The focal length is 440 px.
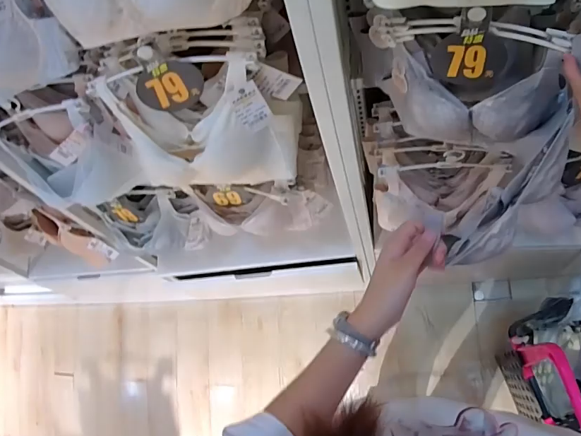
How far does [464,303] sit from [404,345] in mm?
263

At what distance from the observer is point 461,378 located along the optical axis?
1357mm

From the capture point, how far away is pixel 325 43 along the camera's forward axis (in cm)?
48.1

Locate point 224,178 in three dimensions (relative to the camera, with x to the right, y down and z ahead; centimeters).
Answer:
(-11.2, -6.6, 72.4)

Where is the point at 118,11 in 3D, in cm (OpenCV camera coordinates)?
(-21.8, -24.0, 44.7)

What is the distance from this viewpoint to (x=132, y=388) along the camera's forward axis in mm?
1610

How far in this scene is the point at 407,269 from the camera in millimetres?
446

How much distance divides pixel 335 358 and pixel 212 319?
129.5 cm

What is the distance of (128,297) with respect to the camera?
156.5 centimetres

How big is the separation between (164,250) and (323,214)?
1.288 ft

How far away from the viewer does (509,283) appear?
1439mm

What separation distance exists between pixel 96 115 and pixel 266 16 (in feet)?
1.06

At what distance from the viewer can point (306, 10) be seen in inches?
17.24

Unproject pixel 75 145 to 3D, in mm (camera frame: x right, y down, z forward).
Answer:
(-369, -123, 663)

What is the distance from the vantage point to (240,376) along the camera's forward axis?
1.53 metres

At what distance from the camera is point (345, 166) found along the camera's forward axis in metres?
0.74

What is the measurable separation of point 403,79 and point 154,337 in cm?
145.4
